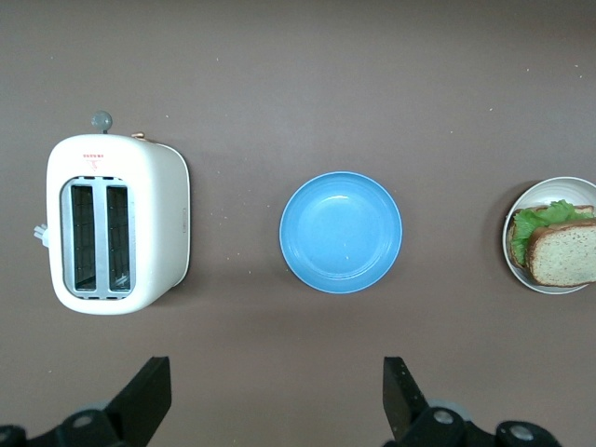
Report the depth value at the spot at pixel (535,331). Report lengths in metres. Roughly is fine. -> 0.64
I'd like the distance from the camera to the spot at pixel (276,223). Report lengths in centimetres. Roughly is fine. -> 60
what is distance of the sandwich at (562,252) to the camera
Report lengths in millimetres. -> 558
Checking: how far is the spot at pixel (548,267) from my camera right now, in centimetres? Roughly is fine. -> 57
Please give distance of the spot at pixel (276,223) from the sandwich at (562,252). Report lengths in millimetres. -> 455
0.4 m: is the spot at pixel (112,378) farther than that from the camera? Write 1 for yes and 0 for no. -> 1
